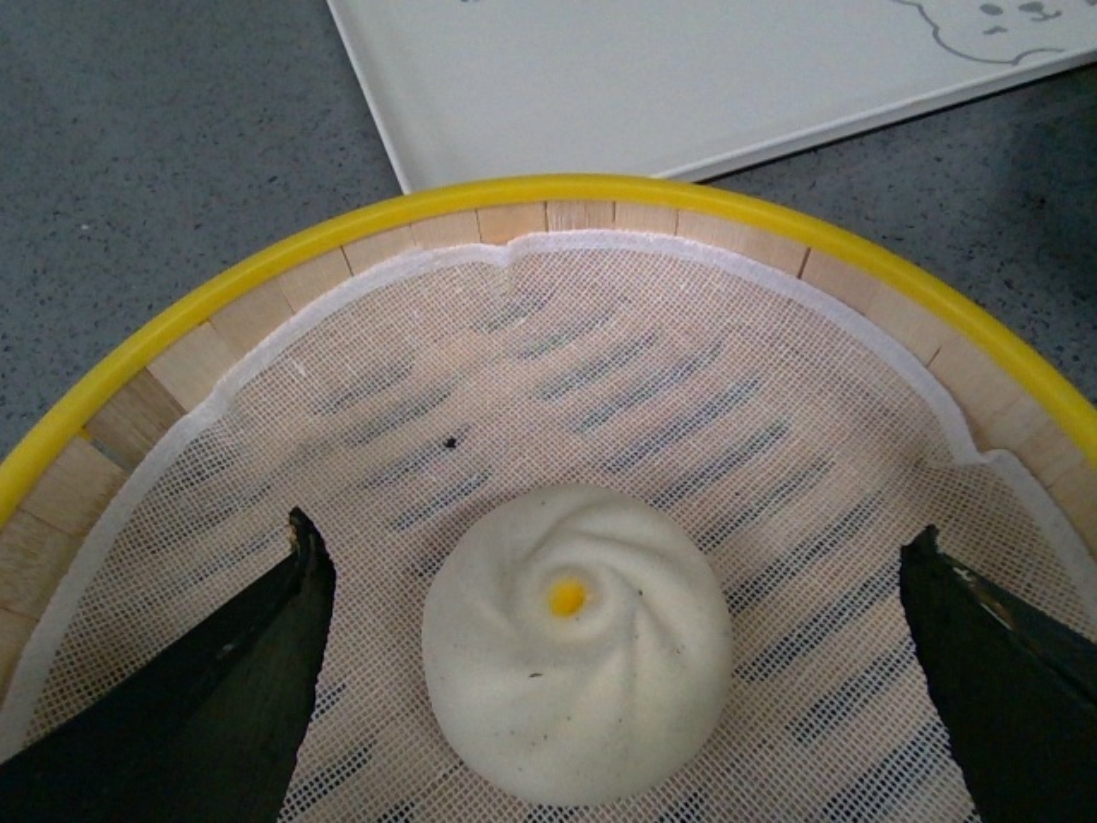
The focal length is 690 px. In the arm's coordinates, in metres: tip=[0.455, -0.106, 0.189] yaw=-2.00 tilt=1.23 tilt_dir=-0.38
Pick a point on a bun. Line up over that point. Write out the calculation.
Bun: at (576, 667)
Going straight down, the gripper lands at: (610, 602)
Offset right in the picture ≈ -0.005 m
Offset up in the picture ≈ -0.010 m
Picture right, in the arm's axes = (cos(yaw), sin(yaw)) = (cos(-2.00), sin(-2.00)) = (-0.416, -0.909)
Picture up, in the arm's axes = (-sin(yaw), cos(yaw)) = (0.909, -0.416)
Move = offset right * picture right + offset up * picture up = -0.005 * (-0.416, -0.909) + (-0.010) * (0.909, -0.416) = (-0.007, 0.009) m
Goal = tip + move = (0.455, -0.106) + (-0.007, 0.009) = (0.448, -0.097) m
Distance to move = sqrt((-0.007)^2 + 0.009^2) = 0.011 m
Already lined up (within 0.02 m)? 0.011 < 0.02, so yes
